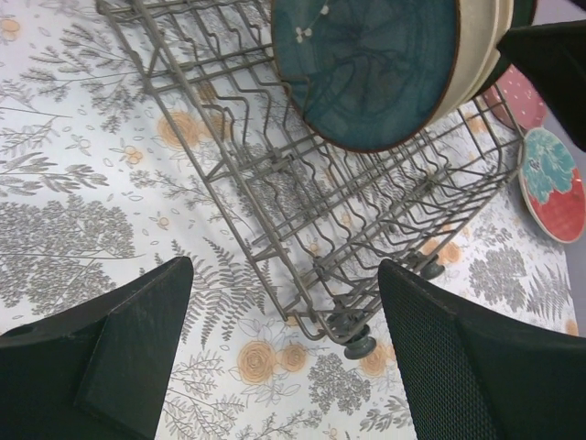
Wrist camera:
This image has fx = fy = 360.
<question>After a 5.6 in push forward along its pointing axis, is the end effector still shy of the dark teal plate at column 367, row 73? (Y/N)</question>
<answer>Y</answer>
<question>I need to center on the rack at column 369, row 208. Shift left or right?</question>
<answer>Right</answer>
<question>How far is the dark teal plate at column 367, row 73 displaced sideways from the gripper fingers?</question>
<answer>3.0 in right</answer>
